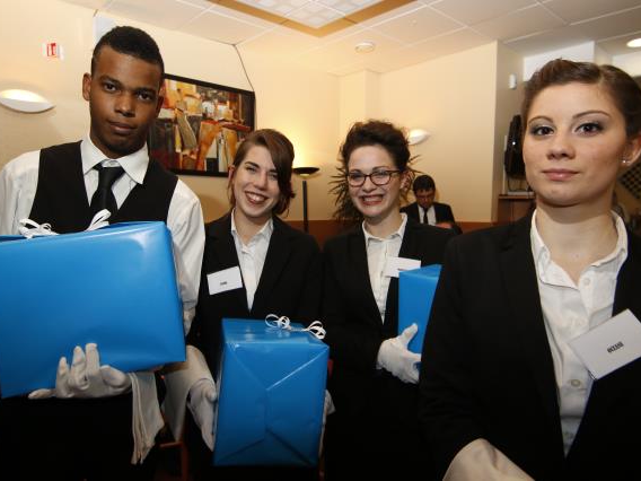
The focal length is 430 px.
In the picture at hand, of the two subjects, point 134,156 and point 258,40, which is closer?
point 134,156

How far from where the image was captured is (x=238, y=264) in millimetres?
1532

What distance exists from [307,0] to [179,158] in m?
1.89

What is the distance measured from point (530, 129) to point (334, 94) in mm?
5273

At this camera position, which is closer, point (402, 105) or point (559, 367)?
point (559, 367)

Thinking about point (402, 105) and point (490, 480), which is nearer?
point (490, 480)

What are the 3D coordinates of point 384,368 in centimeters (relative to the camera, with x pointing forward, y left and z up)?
(144, -21, -42)

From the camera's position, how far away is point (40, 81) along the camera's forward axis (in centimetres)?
357

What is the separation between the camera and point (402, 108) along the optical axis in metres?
5.76

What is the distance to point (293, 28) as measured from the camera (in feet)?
14.4

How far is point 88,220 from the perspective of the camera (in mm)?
1141

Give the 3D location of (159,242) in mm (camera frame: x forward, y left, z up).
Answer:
(940, 352, -4)

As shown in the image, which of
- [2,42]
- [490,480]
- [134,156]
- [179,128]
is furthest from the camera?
[179,128]

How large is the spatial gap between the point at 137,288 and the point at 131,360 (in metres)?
0.16

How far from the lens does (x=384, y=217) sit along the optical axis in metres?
1.66

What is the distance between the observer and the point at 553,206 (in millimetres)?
981

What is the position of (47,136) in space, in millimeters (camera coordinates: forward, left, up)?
(3614, 2309, 885)

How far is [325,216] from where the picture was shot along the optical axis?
231 inches

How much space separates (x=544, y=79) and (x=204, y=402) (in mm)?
1165

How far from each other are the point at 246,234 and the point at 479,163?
13.3 feet

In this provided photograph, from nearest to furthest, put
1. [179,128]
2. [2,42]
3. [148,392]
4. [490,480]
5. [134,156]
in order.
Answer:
[490,480] < [148,392] < [134,156] < [2,42] < [179,128]

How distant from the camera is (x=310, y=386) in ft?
3.63

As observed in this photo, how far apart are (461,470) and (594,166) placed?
2.24 feet
